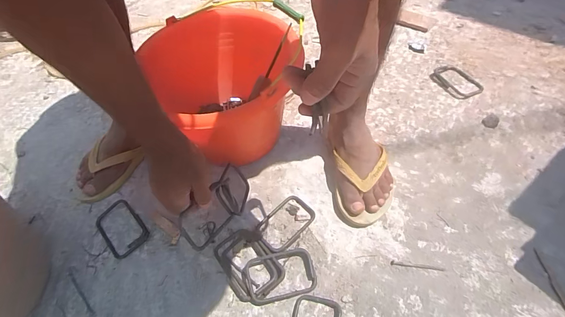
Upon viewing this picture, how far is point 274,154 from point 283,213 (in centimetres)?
13.3

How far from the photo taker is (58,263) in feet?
1.76

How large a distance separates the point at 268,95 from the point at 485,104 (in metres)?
0.51

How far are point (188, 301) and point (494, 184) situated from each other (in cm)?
55.4

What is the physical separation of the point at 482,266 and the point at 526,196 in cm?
18.2

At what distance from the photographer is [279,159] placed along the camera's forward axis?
0.63m

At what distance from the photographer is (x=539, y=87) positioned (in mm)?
688

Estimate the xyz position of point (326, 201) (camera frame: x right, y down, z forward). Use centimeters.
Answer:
(8.0, 7.7, 56.9)

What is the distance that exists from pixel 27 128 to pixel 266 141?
0.59 meters

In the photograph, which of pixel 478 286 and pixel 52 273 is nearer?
pixel 478 286

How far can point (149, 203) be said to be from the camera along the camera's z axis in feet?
1.95

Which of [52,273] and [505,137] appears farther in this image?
[505,137]

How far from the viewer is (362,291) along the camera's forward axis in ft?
1.56

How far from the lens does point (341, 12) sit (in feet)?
0.76

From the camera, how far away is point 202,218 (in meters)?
0.57

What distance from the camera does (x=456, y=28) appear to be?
842mm

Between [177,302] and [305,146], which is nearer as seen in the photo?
[177,302]

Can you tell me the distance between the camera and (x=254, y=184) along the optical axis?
0.60m

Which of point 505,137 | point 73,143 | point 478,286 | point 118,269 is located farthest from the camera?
point 73,143

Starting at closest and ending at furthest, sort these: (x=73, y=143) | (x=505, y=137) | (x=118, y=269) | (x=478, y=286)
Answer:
(x=478, y=286) < (x=118, y=269) < (x=505, y=137) < (x=73, y=143)

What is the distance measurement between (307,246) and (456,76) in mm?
536

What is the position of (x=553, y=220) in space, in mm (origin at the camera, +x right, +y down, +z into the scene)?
(439, 101, 513)

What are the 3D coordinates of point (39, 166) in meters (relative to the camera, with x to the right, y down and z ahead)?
(-0.514, 0.016, 0.670)
